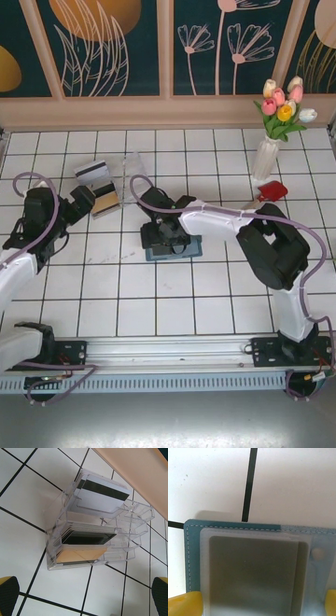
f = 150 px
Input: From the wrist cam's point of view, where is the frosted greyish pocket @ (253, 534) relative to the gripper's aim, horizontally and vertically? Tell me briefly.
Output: Move 0.6 cm to the left and 3.8 cm up.
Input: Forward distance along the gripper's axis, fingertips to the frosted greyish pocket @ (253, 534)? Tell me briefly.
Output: 0.9 cm in the pointing direction.
